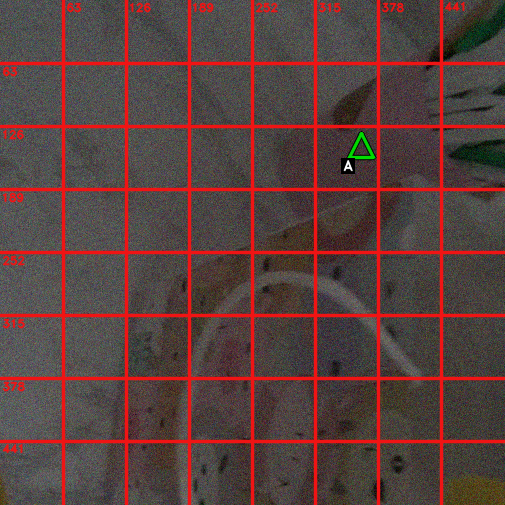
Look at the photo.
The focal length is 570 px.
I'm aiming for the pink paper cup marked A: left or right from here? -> Should be right.
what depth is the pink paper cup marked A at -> 42.1 cm, roughly.
